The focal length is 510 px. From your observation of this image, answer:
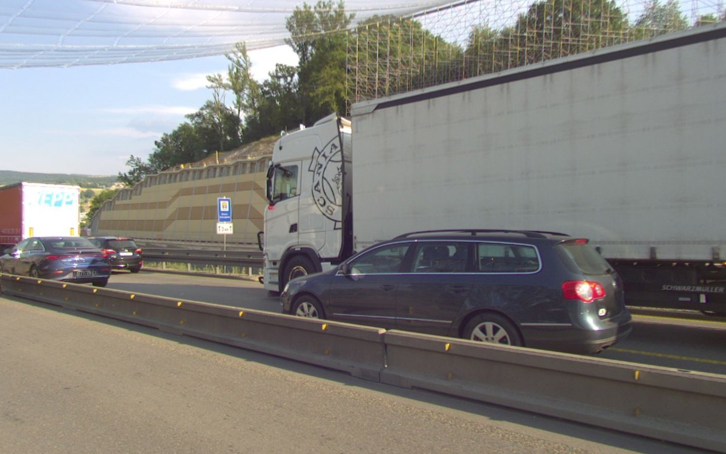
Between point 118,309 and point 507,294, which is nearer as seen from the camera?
point 507,294

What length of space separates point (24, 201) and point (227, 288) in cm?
1503

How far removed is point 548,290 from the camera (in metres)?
5.08

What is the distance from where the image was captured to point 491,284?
213 inches

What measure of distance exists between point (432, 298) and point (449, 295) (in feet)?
0.74

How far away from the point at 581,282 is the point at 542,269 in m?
0.37

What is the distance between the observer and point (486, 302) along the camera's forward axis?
17.6 feet

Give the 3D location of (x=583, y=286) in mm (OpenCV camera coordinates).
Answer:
(2074, 546, 4929)

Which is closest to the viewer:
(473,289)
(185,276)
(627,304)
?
(627,304)

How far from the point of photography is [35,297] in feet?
36.8

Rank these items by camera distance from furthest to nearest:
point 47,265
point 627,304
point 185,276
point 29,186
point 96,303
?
point 29,186 > point 185,276 > point 47,265 > point 96,303 > point 627,304

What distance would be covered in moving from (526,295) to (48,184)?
2520 centimetres

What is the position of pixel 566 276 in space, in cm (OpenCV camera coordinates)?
(195, 47, 504)

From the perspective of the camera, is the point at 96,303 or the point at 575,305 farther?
the point at 96,303

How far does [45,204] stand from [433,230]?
23.8m

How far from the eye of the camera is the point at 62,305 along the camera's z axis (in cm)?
1020

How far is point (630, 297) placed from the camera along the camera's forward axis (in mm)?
4729

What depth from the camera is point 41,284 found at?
11.1 metres

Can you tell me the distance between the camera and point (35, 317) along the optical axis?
9.02m

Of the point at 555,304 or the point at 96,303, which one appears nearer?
the point at 555,304

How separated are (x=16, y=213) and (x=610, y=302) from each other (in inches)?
1041

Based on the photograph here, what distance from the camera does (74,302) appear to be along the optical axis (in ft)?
32.9

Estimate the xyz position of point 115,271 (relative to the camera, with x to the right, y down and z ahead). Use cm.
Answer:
(-689, 121, 1376)
